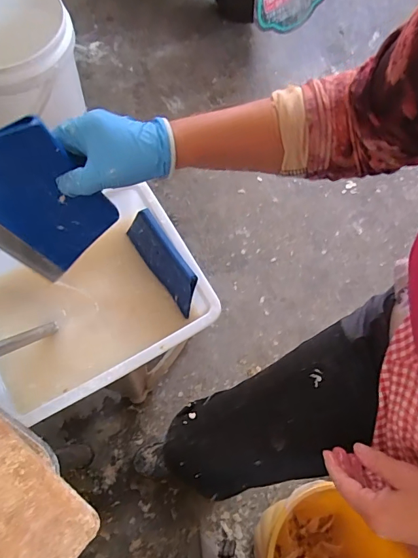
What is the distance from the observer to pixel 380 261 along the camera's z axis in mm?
1107

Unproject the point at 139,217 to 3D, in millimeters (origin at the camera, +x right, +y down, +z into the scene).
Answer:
(-107, -93, 618)

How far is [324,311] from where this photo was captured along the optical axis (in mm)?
1032

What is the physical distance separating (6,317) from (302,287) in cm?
70.0

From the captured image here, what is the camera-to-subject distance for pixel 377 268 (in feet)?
3.607

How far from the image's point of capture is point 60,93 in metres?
0.975

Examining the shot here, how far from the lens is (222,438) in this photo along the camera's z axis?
45.4 centimetres

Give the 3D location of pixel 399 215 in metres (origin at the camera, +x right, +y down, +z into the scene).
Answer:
(0.495, -0.161, 1.107)

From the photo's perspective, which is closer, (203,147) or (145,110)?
(203,147)

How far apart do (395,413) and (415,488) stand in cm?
7.6

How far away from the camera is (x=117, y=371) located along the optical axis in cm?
53.8

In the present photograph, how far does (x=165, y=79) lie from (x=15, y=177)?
105.1 cm

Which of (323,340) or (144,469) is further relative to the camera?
(144,469)

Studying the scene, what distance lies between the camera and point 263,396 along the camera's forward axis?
1.525ft

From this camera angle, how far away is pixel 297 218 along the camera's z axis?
1102mm

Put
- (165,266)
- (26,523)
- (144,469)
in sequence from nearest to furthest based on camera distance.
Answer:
(26,523), (165,266), (144,469)

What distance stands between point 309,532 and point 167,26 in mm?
1476

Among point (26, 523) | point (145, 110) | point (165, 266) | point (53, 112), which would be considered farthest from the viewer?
point (145, 110)

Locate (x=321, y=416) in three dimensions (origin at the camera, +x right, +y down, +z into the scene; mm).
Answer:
(123, 152, 442)

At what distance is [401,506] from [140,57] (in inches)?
54.35

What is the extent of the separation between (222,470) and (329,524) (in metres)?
0.489

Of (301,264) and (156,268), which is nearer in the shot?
(156,268)

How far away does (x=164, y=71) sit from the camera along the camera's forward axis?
129.2 cm
